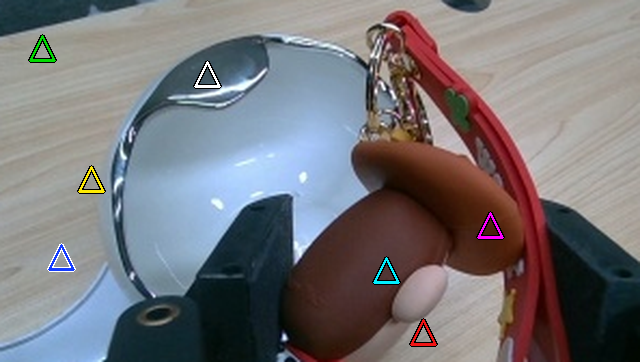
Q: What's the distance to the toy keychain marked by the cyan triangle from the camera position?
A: 7.7 cm.
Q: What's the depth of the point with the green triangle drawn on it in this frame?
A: 33.6 cm.
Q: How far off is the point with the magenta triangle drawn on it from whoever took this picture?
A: 8.0 cm.
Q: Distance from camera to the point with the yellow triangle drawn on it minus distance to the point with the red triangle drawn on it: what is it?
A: 4.1 cm.
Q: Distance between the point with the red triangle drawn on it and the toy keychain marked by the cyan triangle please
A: 18.0 cm.
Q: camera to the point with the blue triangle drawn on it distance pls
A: 25.3 cm.
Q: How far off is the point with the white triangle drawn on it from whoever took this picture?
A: 16.8 cm.
